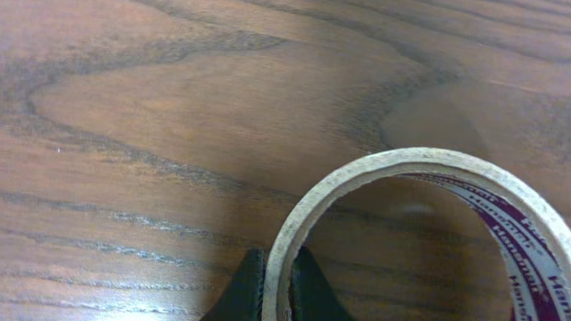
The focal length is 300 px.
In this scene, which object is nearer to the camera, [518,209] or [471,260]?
[518,209]

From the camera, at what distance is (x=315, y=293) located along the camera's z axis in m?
0.063

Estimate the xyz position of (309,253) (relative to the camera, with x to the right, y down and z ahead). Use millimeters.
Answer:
(7, 27, 86)

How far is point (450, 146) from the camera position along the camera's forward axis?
122 millimetres

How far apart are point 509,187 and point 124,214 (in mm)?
123

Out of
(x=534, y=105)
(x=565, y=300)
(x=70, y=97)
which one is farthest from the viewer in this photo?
(x=534, y=105)

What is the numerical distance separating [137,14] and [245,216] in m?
0.090

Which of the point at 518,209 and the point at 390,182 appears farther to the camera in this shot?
the point at 390,182

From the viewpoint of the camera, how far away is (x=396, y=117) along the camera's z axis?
0.399ft

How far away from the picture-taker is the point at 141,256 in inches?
4.03

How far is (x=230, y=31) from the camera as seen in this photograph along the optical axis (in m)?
0.119

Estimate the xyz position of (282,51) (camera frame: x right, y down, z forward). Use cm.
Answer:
(-0.1, -4.4, 12.0)

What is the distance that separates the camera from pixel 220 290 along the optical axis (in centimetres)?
10.4

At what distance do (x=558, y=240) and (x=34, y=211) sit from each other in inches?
6.43

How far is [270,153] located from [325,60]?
0.147 feet

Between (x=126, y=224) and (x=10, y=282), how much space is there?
0.130 feet

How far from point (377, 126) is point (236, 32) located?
2.67 inches

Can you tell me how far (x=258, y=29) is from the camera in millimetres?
120

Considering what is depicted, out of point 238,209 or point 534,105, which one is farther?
point 534,105

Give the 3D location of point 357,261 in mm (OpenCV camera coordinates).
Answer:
(27, 38, 111)

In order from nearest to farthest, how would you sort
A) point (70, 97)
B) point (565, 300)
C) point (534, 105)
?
point (565, 300), point (70, 97), point (534, 105)

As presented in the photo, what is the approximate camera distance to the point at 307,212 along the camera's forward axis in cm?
8.3

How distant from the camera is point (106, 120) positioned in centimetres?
10.8
